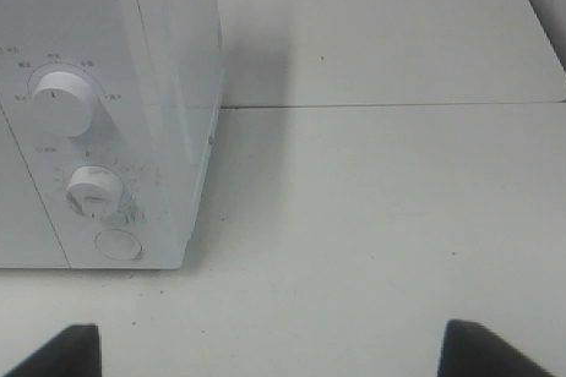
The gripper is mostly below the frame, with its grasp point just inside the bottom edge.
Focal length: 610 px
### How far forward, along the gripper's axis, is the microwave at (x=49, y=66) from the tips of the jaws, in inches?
Close to 10.8 inches.

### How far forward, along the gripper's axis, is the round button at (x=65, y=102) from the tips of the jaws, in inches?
Close to 10.4 inches.

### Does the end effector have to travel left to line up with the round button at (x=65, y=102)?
Yes.

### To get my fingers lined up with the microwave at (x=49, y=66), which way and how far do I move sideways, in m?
It's 0.125 meters to the left.

